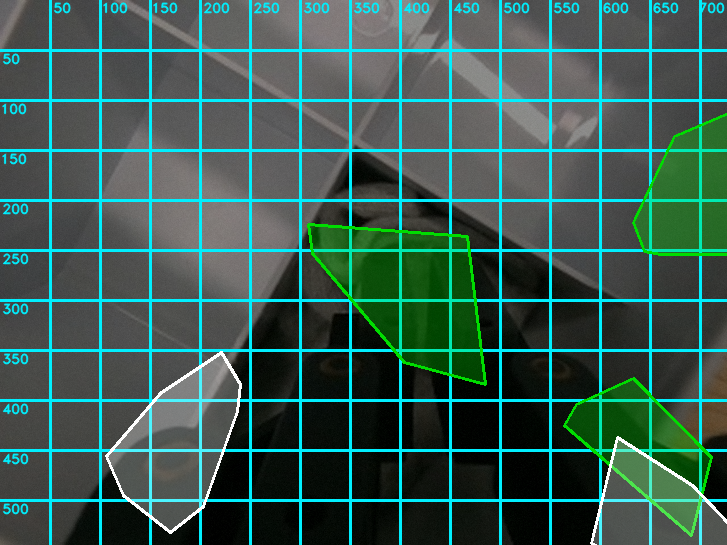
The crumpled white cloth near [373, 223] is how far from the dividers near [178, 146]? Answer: Approx. 7.2 cm.
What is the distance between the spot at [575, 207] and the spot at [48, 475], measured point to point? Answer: Approx. 13.4 cm.
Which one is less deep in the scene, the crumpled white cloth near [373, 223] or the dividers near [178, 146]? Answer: The crumpled white cloth.
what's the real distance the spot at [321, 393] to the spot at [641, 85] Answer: Approx. 12.8 cm.
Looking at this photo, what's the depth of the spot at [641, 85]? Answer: Approx. 13.4 cm.
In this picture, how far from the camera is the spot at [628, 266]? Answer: Approx. 9.7 cm.
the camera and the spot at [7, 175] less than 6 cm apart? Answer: No.
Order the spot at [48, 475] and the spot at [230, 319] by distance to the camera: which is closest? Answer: The spot at [48, 475].
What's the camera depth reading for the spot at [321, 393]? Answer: Approx. 6.1 cm.
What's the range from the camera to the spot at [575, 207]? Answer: Approx. 13.4 cm.
